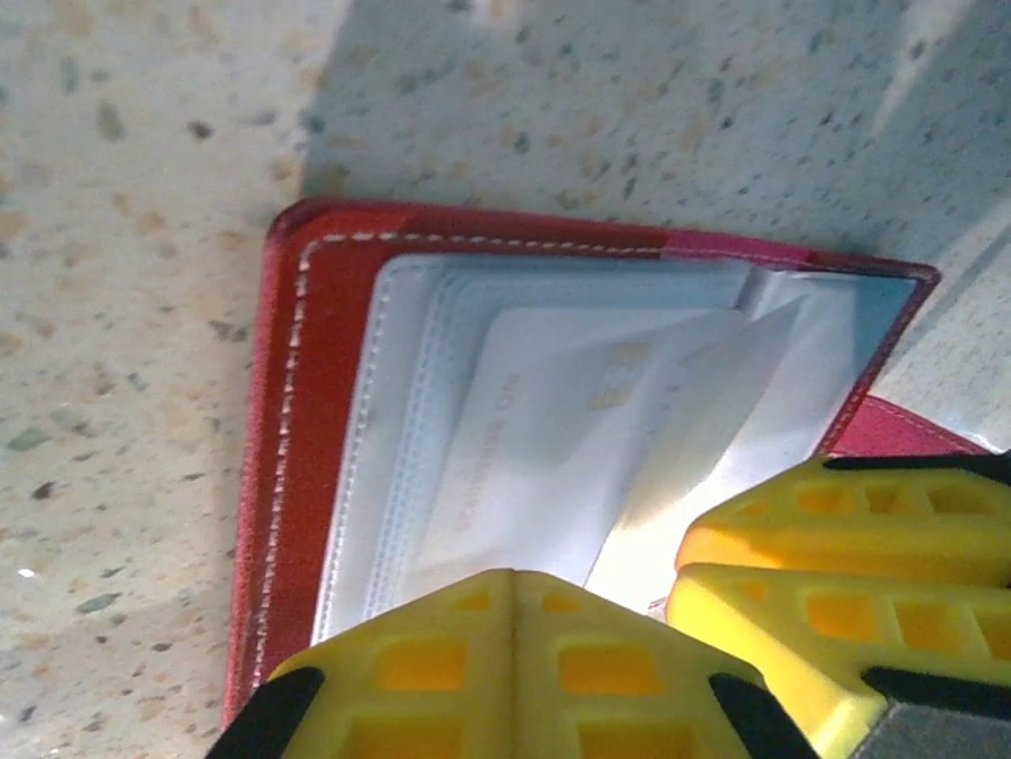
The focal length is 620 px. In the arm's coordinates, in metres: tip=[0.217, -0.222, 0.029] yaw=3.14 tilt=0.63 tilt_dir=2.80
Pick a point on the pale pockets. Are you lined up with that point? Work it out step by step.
Pale pockets: at (403, 475)
Where the gripper would land if it went straight down: (468, 544)
Error right in the picture ≈ -0.008 m
Error up in the picture ≈ 0.021 m
Picture right, in the arm's axes = (cos(yaw), sin(yaw)) = (cos(3.14), sin(3.14)) = (-1.000, 0.002)
Picture up, in the arm's axes = (-sin(yaw), cos(yaw)) = (-0.002, -1.000)
Move = error right × picture right + error up × picture up = -0.008 × (-1.000, 0.002) + 0.021 × (-0.002, -1.000) = (0.008, -0.021) m
New position = tip + move = (0.217, -0.222) + (0.008, -0.021) = (0.225, -0.243) m
Length of the move = √(0.008² + (-0.021)²) = 0.022 m
Lined up (within 0.02 m)? 0.022 ≥ 0.02, so no
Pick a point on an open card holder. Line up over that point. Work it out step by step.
Open card holder: at (316, 396)
Where the gripper would land if it went straight down: (468, 544)
Error right in the picture ≈ -0.017 m
Error up in the picture ≈ 0.038 m
Picture right, in the arm's axes = (cos(yaw), sin(yaw)) = (cos(3.14), sin(3.14)) = (-1.000, 0.002)
Picture up, in the arm's axes = (-sin(yaw), cos(yaw)) = (-0.002, -1.000)
Move = error right × picture right + error up × picture up = -0.017 × (-1.000, 0.002) + 0.038 × (-0.002, -1.000) = (0.017, -0.038) m
New position = tip + move = (0.217, -0.222) + (0.017, -0.038) = (0.234, -0.260) m
Length of the move = √(0.017² + (-0.038)²) = 0.042 m
Already lined up (within 0.02 m)? 0.042 ≥ 0.02, so no
